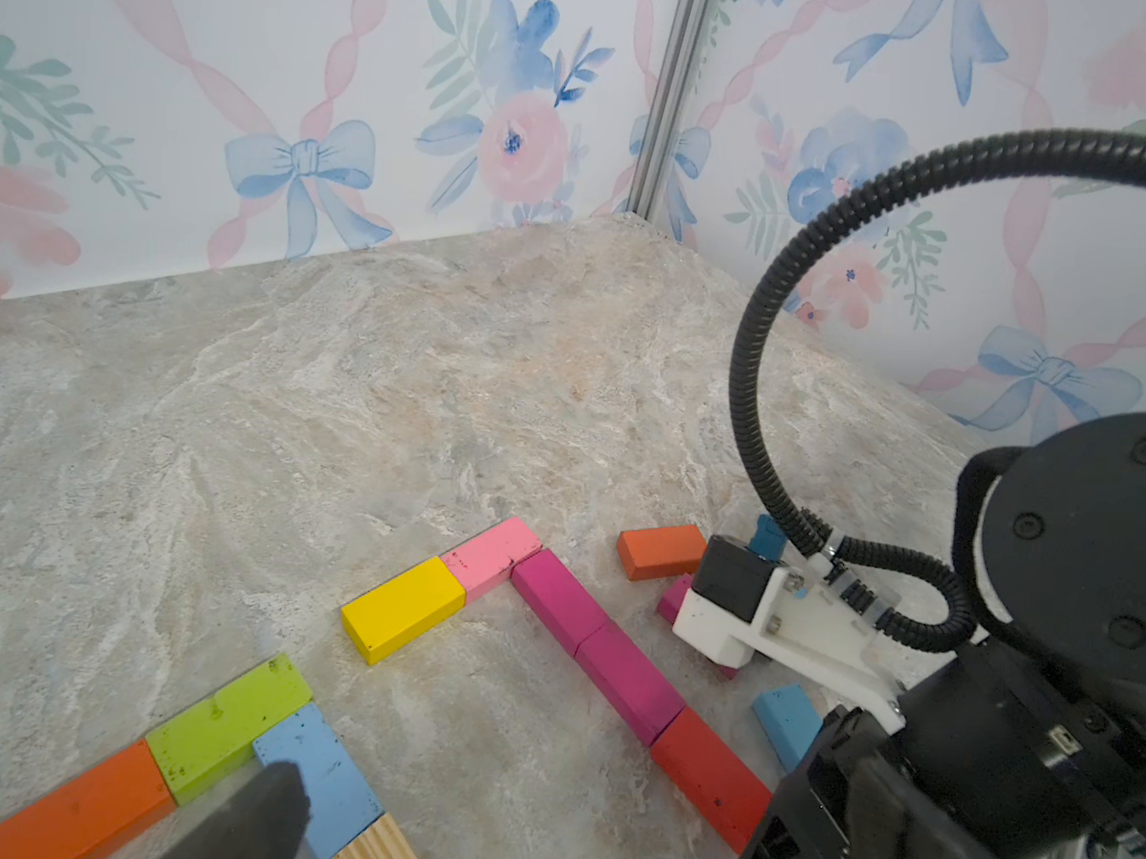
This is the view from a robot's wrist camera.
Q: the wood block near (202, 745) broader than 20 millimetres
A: Yes
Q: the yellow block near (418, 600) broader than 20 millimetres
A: Yes
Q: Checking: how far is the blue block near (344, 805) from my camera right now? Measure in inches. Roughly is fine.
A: Roughly 9 inches
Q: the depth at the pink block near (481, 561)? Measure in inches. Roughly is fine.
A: Roughly 13 inches
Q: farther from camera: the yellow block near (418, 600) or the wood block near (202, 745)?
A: The yellow block
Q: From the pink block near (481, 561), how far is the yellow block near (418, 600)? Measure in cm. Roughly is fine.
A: Roughly 4 centimetres
